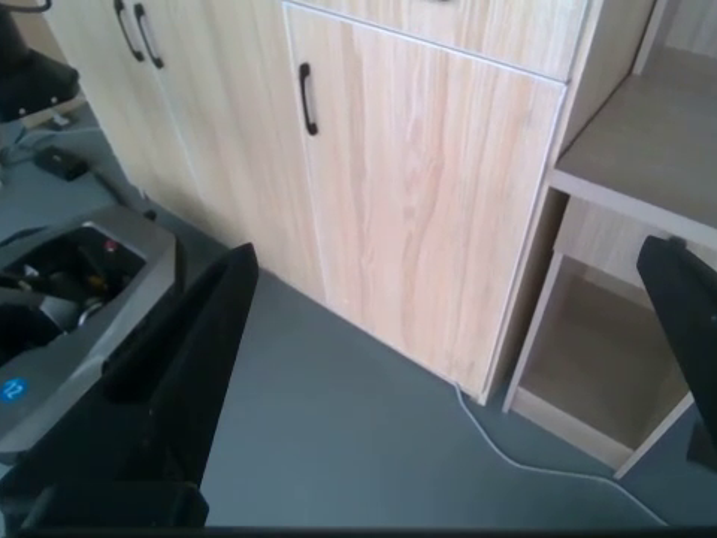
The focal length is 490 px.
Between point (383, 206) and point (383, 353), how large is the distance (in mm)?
480

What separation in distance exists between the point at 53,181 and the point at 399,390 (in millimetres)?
1347

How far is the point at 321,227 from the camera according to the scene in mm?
1026

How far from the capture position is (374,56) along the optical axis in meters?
0.685

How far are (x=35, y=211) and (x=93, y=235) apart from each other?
1.804 feet

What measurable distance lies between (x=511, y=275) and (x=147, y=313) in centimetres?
78.8

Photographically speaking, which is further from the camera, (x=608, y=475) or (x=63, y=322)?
(x=63, y=322)

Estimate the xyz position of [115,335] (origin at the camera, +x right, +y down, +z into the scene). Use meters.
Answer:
(-0.500, 0.140, 1.064)

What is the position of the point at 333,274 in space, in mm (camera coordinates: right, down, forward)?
(-50, 14, 1113)

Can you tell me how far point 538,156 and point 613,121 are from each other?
16.1 cm

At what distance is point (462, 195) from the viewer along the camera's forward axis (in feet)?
2.421

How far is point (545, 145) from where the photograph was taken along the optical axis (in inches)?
23.80

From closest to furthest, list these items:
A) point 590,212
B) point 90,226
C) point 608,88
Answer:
1. point 590,212
2. point 608,88
3. point 90,226

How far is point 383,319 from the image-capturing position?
1105mm

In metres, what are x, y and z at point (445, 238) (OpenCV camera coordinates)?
(0.151, -0.050, 0.819)

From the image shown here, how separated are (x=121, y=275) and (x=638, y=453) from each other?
116.7cm

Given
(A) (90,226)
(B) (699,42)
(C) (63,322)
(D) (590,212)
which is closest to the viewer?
(D) (590,212)

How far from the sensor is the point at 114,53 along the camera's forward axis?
1117 millimetres

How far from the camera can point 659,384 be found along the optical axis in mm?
991

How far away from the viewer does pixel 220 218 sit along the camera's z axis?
4.275ft

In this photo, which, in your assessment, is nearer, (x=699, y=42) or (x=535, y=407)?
(x=699, y=42)

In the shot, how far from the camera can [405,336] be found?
1.091 metres

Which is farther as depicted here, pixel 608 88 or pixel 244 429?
pixel 244 429
